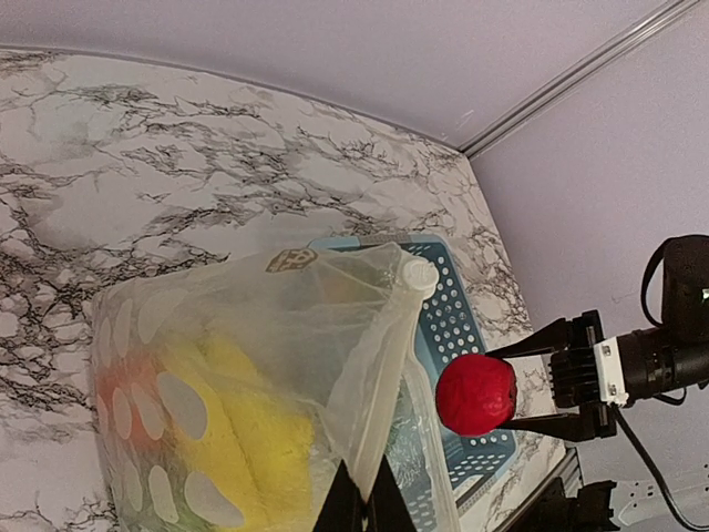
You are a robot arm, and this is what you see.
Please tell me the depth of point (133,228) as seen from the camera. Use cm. 30.8 centimetres
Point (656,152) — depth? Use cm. 53.6 centimetres
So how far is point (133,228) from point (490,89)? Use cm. 68.0 centimetres
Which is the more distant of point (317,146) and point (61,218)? point (317,146)
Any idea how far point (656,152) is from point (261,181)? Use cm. 70.2 centimetres
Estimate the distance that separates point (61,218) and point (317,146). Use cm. 35.3 centimetres
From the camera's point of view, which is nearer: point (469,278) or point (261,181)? point (261,181)
